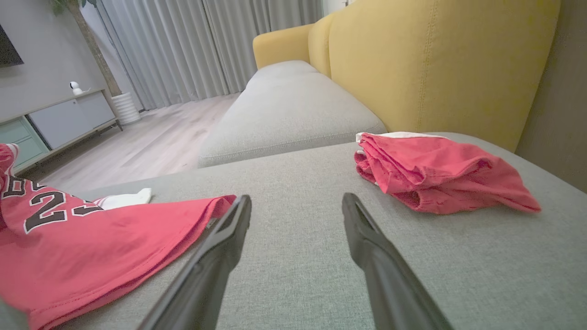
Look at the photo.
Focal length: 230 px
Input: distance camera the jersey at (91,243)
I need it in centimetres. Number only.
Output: 23.9
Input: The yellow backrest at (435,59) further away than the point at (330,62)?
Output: No.
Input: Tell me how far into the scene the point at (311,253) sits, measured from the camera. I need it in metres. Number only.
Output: 0.222
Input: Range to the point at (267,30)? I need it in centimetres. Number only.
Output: 319.0
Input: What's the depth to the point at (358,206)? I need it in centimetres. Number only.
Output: 9.7
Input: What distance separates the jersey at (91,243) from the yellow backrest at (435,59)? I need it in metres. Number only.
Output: 0.647
